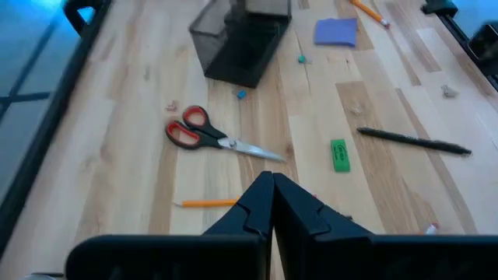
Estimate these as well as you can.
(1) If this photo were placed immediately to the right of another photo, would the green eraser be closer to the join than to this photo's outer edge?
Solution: no
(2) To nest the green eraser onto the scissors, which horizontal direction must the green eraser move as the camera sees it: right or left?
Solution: left
